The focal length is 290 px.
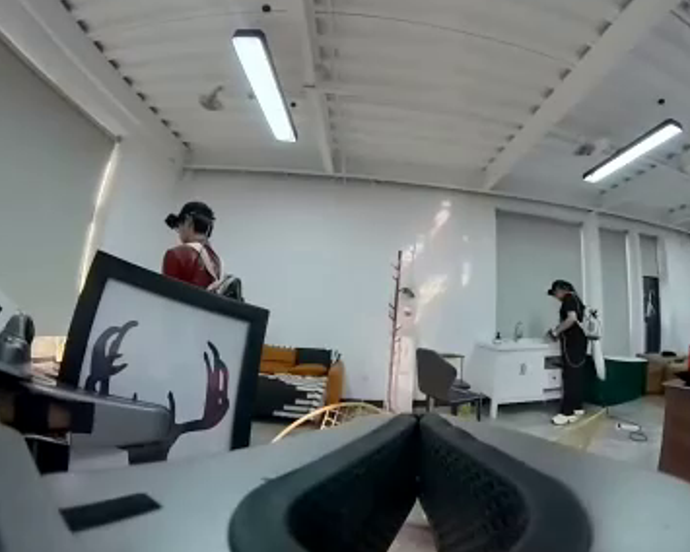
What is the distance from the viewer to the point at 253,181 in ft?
13.064

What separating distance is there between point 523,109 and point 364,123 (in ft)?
5.196

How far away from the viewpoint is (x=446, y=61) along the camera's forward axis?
1878 mm

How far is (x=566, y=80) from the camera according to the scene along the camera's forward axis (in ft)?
5.323

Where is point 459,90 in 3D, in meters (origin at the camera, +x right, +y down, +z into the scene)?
(0.911, -1.605, 2.160)

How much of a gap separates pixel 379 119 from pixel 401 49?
94.4cm

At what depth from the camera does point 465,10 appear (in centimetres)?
140.4

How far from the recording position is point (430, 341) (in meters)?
3.430

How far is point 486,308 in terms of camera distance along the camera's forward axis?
342.0cm

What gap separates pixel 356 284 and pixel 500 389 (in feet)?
6.813

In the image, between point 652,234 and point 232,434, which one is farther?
point 652,234

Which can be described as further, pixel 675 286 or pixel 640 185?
pixel 675 286

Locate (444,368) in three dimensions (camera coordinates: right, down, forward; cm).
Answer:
(76.3, 74.1, 220.1)

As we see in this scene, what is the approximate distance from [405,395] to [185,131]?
159.96 inches

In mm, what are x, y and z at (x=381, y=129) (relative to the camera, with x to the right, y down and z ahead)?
(346, -1569, 2979)

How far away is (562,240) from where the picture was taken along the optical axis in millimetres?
3598

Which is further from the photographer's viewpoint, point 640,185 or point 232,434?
point 640,185

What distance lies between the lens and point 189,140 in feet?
11.913

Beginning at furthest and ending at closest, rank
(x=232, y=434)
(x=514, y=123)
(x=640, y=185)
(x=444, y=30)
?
(x=640, y=185) → (x=514, y=123) → (x=444, y=30) → (x=232, y=434)

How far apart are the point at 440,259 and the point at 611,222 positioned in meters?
3.103

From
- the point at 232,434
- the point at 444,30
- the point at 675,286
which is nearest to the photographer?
the point at 232,434

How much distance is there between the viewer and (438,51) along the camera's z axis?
179.8 cm

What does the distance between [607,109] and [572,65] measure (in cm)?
69.7
